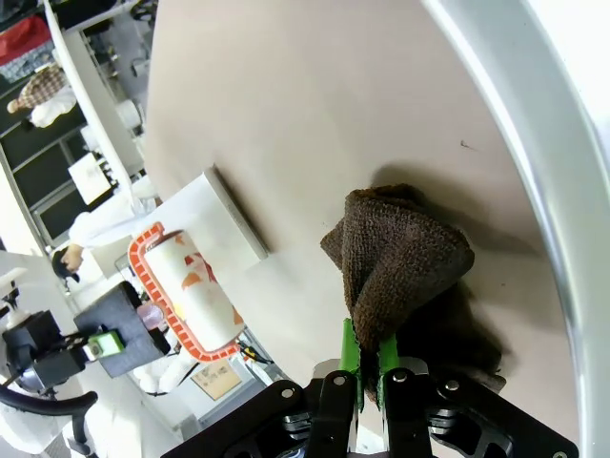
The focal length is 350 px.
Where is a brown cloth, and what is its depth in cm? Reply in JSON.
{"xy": [401, 260], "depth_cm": 11.4}
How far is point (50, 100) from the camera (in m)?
3.77
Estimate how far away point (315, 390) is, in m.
0.10
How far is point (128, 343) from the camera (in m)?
0.30
